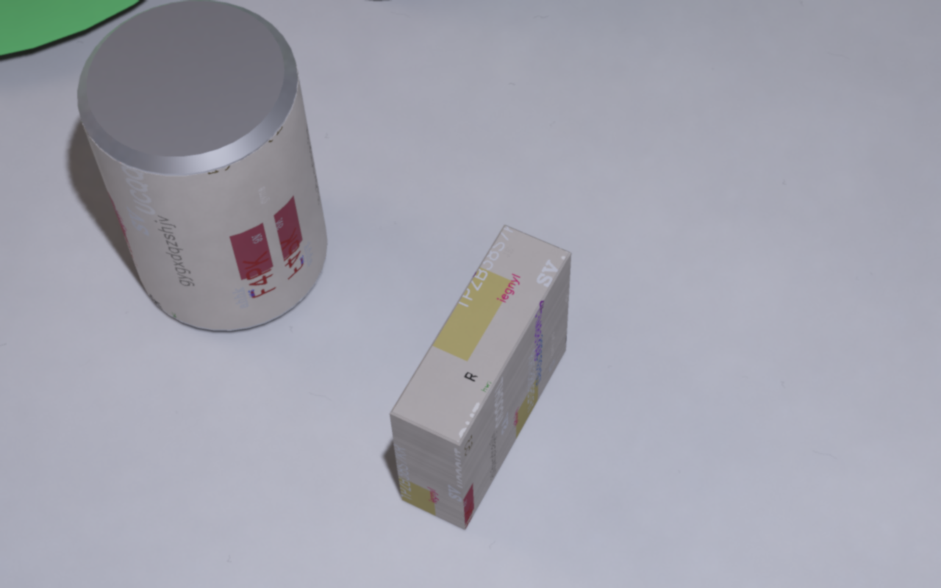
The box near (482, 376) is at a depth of fifty-three centimetres.
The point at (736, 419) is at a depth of sixty centimetres.
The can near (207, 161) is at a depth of fifty-three centimetres.
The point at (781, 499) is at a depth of fifty-eight centimetres.
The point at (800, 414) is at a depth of sixty centimetres.
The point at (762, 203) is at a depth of sixty-five centimetres.
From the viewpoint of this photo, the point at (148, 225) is fifty-six centimetres away.
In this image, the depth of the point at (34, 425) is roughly sixty centimetres.
